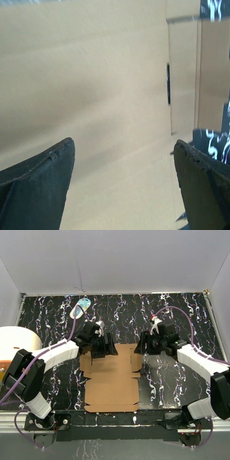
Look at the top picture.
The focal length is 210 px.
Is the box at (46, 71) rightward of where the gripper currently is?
no
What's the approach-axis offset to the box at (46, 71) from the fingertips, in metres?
About 0.047 m, forward only.
